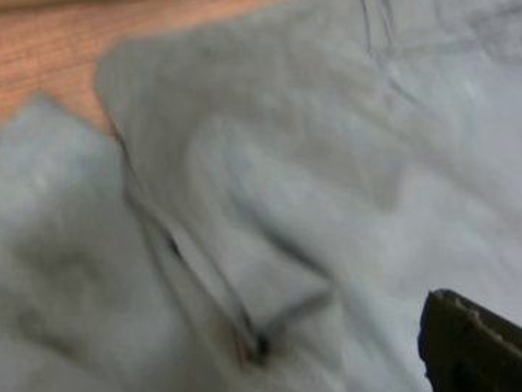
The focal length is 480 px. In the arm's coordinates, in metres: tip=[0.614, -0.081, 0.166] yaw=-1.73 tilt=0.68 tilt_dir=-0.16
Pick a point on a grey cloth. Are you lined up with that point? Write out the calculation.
Grey cloth: at (392, 135)
Spot straight below the gripper: (195, 268)
Gap right in the image ≈ 0.112 m
Gap up in the image ≈ 0.075 m
Image right, in the arm's axes = (cos(yaw), sin(yaw)) = (cos(-1.73), sin(-1.73)) = (-0.159, -0.987)
Image up, in the arm's axes = (-sin(yaw), cos(yaw)) = (0.987, -0.159)
Move = gap right × image right + gap up × image up = 0.112 × (-0.159, -0.987) + 0.075 × (0.987, -0.159) = (0.056, -0.122) m
Goal = tip + move = (0.614, -0.081) + (0.056, -0.122) = (0.670, -0.203) m
Distance to move = √(0.056² + (-0.122)²) = 0.134 m
Lined up (within 0.02 m)? 0.134 ≥ 0.02, so no
